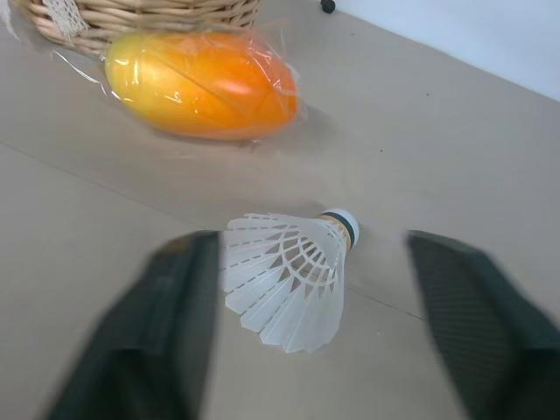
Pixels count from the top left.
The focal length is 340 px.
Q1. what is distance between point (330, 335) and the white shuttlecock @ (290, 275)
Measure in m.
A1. 0.034 m.

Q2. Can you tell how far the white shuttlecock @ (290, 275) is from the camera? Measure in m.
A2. 0.168 m.

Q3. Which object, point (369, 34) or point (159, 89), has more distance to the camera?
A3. Point (369, 34).

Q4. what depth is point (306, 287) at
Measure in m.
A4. 0.166 m.

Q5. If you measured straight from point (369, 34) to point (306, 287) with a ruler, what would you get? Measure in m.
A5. 0.344 m.

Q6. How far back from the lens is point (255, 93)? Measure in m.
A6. 0.183 m.

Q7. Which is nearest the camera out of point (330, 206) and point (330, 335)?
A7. Point (330, 335).

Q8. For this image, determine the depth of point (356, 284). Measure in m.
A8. 0.185 m.

